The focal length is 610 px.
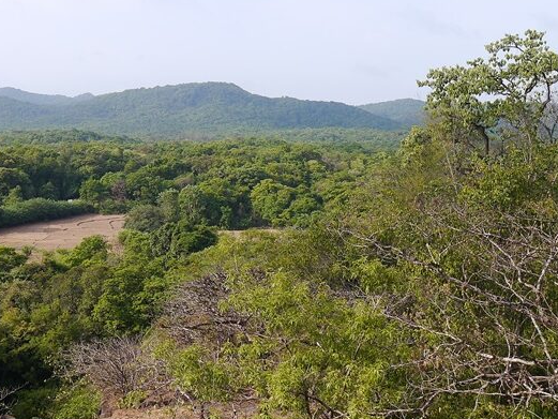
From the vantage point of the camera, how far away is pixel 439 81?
15624 mm

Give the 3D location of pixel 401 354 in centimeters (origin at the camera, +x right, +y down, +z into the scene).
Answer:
(114, 136, 583)

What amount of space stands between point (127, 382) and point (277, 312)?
630cm

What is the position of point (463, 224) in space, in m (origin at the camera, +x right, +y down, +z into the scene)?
(2.59, 0.21, 8.88)

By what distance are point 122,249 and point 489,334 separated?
28.7 m

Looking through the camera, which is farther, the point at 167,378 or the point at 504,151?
the point at 504,151

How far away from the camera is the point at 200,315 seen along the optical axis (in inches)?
480

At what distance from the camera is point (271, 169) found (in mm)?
53104

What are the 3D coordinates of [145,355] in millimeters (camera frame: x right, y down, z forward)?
(-2316, 2521, 10427)

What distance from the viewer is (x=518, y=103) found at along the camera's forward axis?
14.1 m

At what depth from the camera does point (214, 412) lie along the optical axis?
6.46 meters

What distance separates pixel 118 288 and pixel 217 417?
12.7m

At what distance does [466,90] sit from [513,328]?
9311mm

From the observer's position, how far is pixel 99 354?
12054 millimetres

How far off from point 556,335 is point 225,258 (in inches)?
391

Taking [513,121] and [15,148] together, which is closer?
[513,121]

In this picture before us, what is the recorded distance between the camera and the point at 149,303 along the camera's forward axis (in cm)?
1772

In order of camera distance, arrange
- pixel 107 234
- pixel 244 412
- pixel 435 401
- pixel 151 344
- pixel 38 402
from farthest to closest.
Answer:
pixel 107 234 > pixel 38 402 > pixel 151 344 > pixel 244 412 > pixel 435 401

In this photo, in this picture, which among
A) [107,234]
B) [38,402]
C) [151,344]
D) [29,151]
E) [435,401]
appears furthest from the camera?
[29,151]

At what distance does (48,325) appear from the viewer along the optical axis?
666 inches

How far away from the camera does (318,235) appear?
552 inches

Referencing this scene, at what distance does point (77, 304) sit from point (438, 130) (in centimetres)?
1188

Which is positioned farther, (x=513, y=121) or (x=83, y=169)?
(x=83, y=169)
